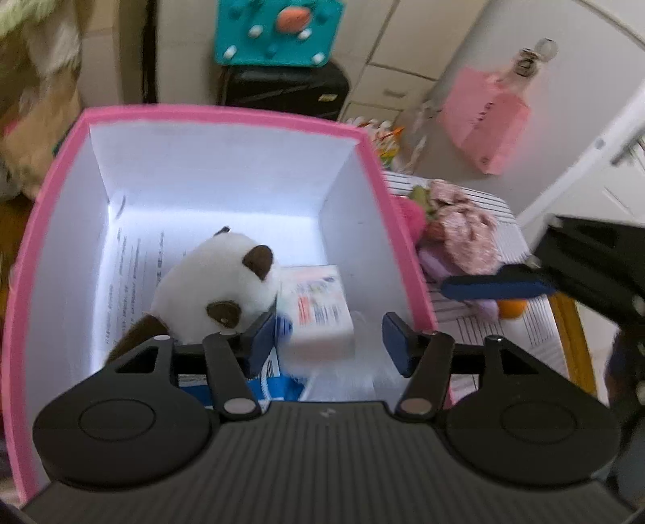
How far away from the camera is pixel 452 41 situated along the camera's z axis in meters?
0.86

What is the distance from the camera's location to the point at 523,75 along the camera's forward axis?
0.65 m

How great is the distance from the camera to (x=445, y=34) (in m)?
0.83

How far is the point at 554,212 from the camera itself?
2.546 feet

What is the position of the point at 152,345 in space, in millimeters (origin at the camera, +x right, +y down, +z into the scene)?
(-57, 32, 84)

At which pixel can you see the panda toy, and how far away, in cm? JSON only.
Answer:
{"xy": [218, 286], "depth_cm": 15.2}

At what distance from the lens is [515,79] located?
0.69 m

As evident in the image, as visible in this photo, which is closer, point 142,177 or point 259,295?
point 259,295

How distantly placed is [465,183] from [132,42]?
130.5cm

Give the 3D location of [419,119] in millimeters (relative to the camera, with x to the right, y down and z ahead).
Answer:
(377, -515, 1085)

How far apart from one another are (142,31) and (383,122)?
1045 mm

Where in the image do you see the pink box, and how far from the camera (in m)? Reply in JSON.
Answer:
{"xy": [363, 137], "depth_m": 0.205}

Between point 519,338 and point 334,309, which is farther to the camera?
point 519,338

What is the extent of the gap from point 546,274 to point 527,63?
0.91 meters

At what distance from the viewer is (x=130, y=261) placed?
20.3 cm

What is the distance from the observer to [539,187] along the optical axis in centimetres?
69.8

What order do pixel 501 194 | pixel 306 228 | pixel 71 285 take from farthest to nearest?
pixel 501 194
pixel 306 228
pixel 71 285

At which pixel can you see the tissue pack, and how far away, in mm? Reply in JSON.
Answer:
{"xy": [319, 310], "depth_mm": 152}

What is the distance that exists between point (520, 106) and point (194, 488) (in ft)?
3.14

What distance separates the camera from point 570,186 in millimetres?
661
